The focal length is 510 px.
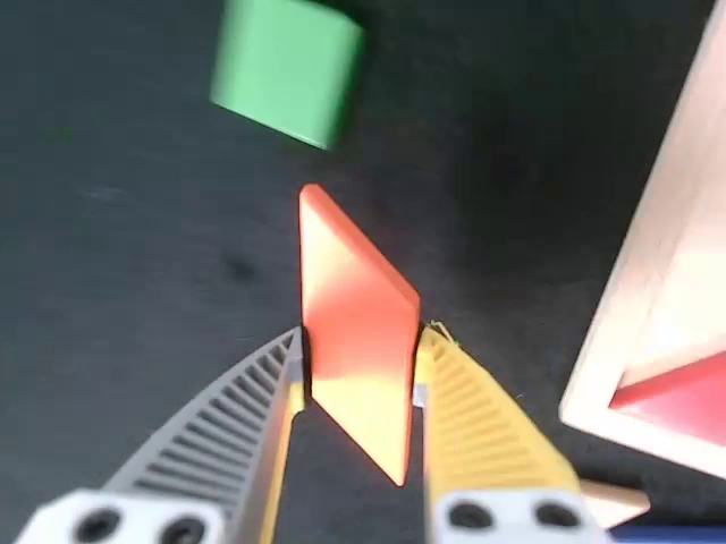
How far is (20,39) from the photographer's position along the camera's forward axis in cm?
17.9

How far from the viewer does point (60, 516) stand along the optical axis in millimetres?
70

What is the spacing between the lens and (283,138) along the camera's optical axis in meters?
0.160

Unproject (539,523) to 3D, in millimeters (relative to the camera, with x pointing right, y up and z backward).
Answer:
(27, -37, -74)

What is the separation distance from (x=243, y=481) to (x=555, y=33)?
0.404 ft

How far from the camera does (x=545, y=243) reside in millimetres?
145

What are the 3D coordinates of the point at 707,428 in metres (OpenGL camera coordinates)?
(0.098, -0.045, -0.142)

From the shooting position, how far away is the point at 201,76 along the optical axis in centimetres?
16.2

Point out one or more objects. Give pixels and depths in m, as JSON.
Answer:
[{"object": "red triangle", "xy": [680, 394], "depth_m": 0.141}]

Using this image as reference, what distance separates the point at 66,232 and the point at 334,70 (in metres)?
0.125

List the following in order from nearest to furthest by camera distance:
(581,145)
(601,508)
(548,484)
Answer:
(548,484) < (581,145) < (601,508)

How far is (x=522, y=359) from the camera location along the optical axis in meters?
0.158

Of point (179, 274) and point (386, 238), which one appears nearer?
point (386, 238)

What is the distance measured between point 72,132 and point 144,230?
42 mm

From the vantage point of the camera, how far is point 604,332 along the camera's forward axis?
5.67 inches

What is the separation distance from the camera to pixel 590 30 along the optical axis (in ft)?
0.414

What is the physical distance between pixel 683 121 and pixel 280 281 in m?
0.123

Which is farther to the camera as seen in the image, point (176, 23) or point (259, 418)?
point (176, 23)
